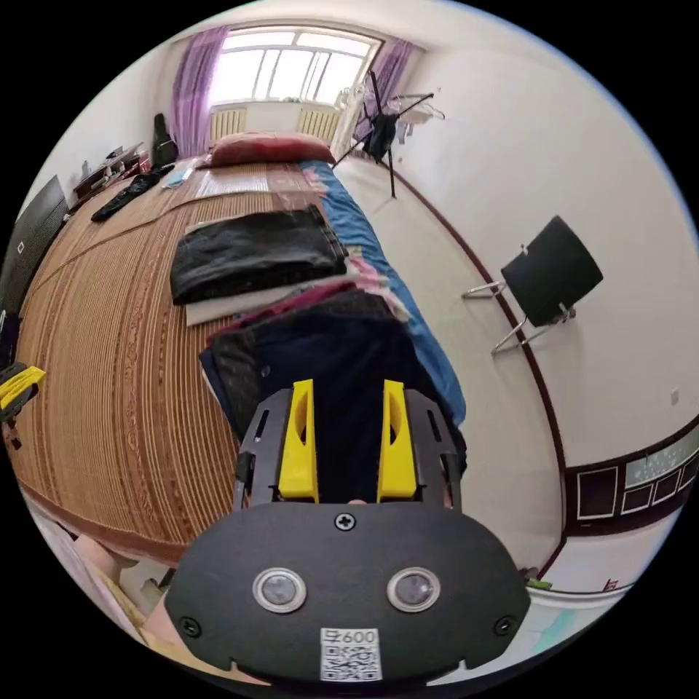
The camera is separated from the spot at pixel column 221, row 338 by 12 in.
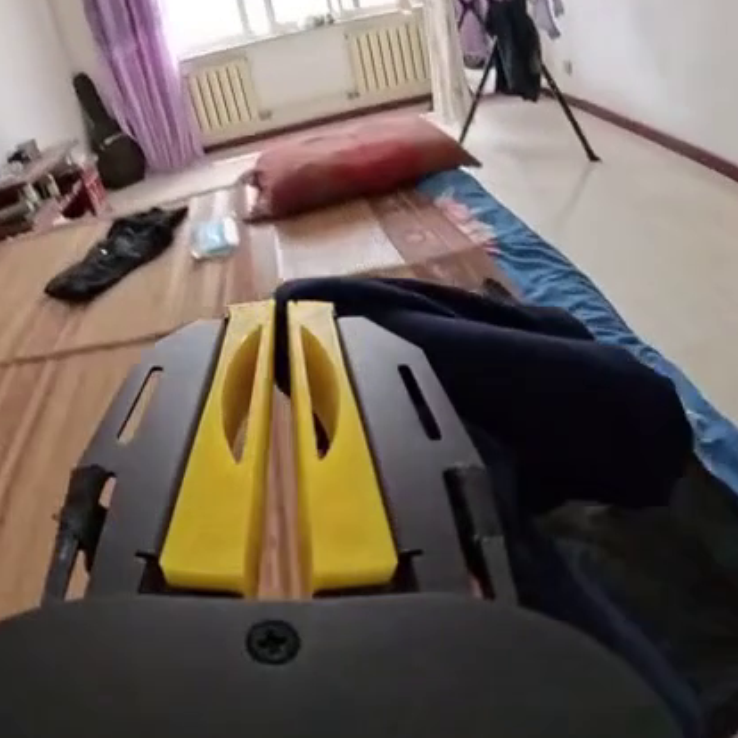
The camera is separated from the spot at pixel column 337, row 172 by 61 in.
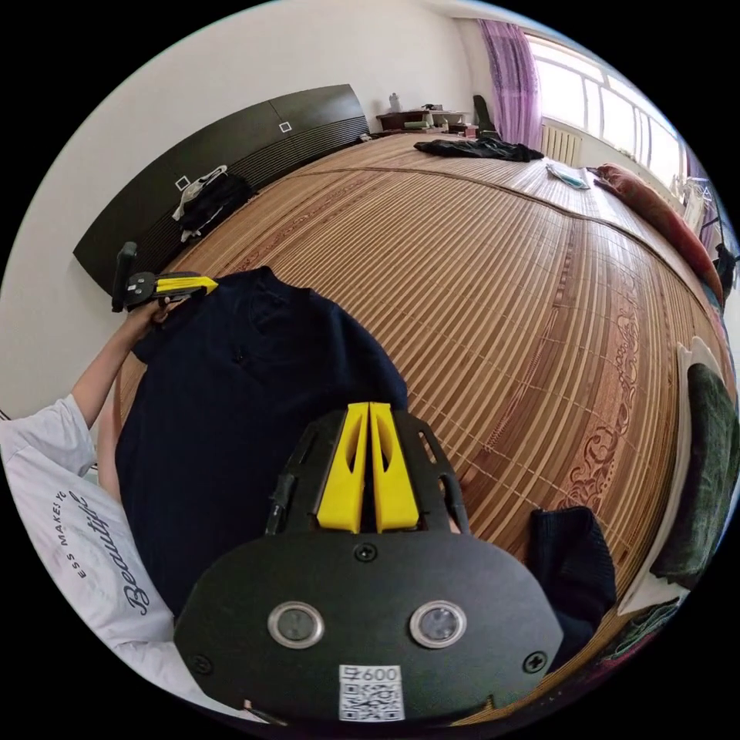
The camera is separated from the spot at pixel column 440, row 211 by 14 in.
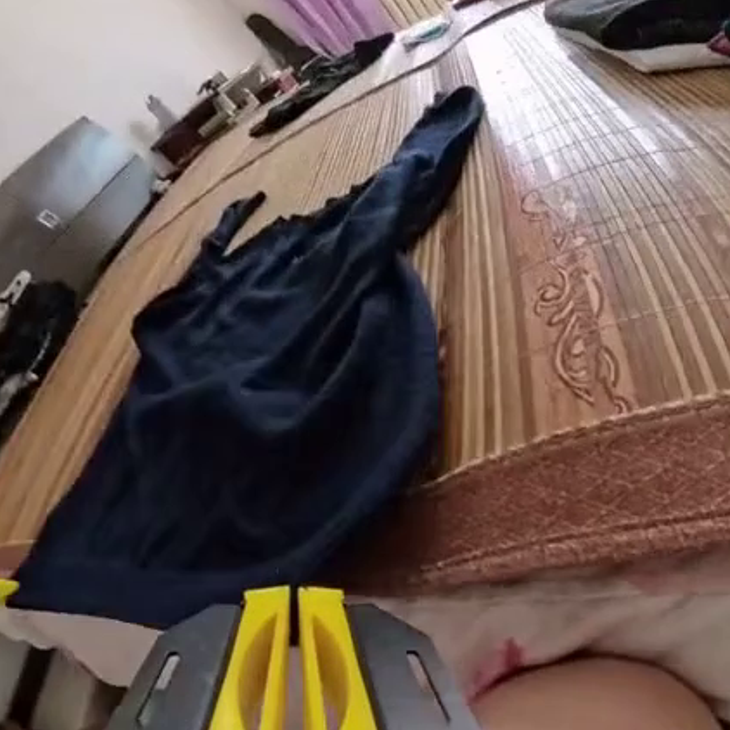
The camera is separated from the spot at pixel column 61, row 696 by 49 in.
